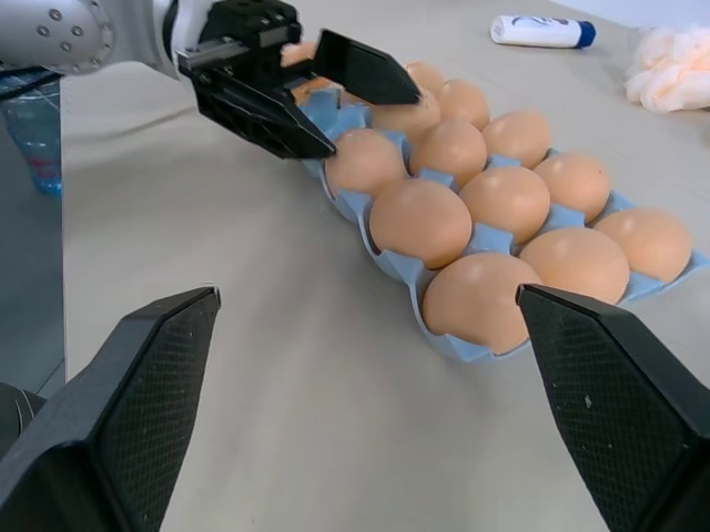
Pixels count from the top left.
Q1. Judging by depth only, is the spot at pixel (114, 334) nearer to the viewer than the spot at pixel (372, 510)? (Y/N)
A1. Y.

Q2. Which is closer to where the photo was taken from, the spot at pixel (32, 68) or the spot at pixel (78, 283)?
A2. The spot at pixel (78, 283).

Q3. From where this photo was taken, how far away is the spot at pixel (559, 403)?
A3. 3.4 inches.

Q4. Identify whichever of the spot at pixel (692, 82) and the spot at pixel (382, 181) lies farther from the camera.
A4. The spot at pixel (692, 82).

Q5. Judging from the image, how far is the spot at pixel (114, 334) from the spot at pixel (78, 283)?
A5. 6.6 inches.

